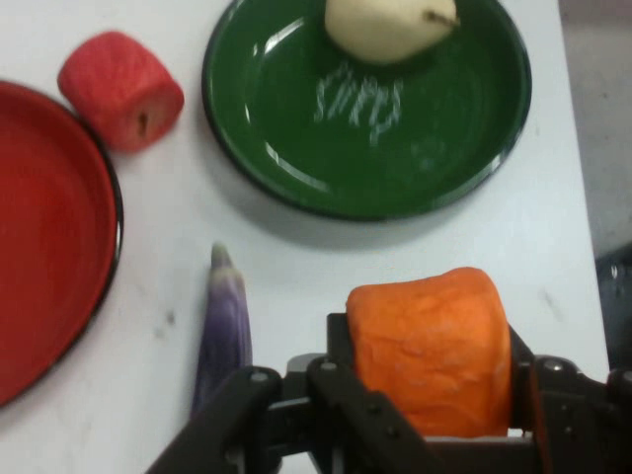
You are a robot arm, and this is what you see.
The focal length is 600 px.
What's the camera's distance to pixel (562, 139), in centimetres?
About 42 centimetres from the camera.
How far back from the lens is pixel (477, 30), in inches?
I'd estimate 17 inches.
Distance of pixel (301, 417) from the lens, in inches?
Pixel (301, 417) sits about 5 inches away.
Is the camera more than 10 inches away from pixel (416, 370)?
No.
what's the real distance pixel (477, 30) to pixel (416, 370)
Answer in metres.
My estimate is 0.35 metres.
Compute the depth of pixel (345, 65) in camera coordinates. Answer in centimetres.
About 44 centimetres.
